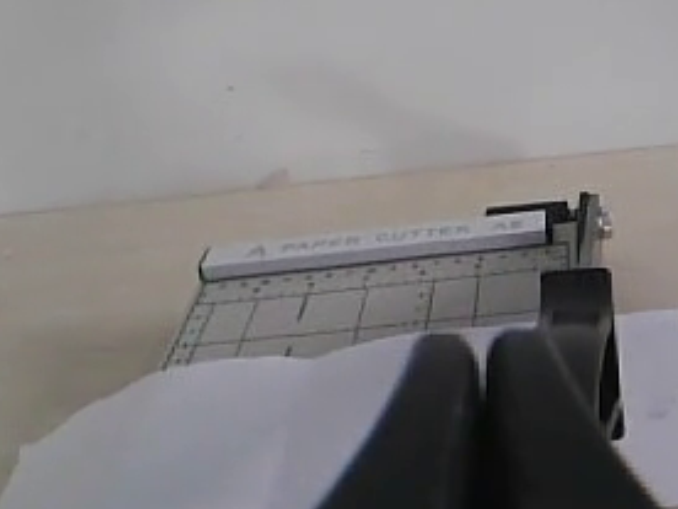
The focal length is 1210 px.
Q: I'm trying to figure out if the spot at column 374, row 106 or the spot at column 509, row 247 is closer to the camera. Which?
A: spot at column 509, row 247
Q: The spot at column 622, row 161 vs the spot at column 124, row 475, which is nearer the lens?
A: spot at column 124, row 475
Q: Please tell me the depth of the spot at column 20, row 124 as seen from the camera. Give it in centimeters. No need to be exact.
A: 75
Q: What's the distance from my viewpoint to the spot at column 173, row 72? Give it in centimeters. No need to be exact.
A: 72
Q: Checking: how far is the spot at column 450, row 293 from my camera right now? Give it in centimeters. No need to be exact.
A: 53
